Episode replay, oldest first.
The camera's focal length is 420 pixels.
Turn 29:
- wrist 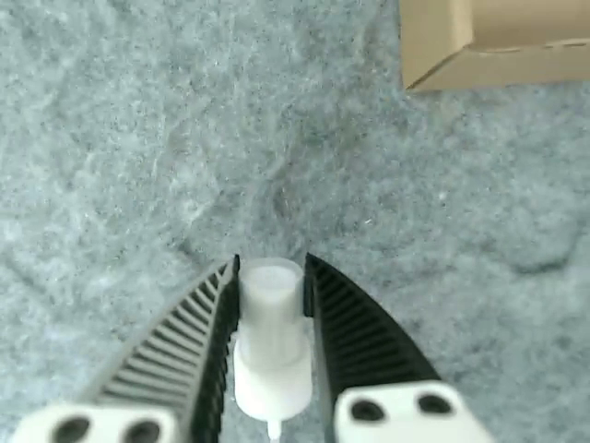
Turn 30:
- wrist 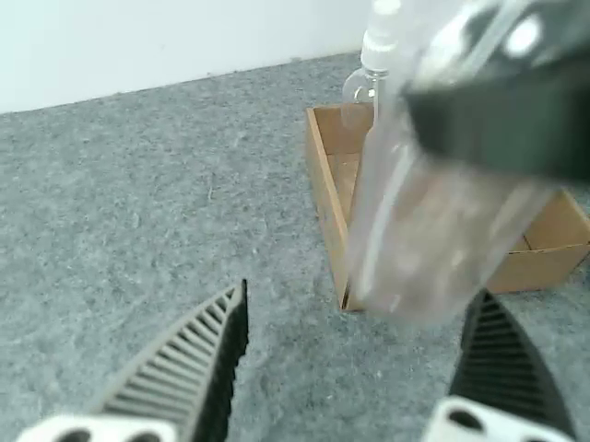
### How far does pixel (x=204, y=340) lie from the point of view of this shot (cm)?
9.7 cm

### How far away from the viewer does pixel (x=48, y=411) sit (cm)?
25.9 cm

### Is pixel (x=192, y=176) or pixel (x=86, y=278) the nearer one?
Pixel (x=86, y=278)

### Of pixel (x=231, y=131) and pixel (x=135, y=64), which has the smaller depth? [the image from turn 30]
Pixel (x=231, y=131)

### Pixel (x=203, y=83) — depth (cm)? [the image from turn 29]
15.9 cm

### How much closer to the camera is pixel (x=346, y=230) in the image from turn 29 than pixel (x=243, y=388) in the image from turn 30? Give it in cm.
10.1 cm

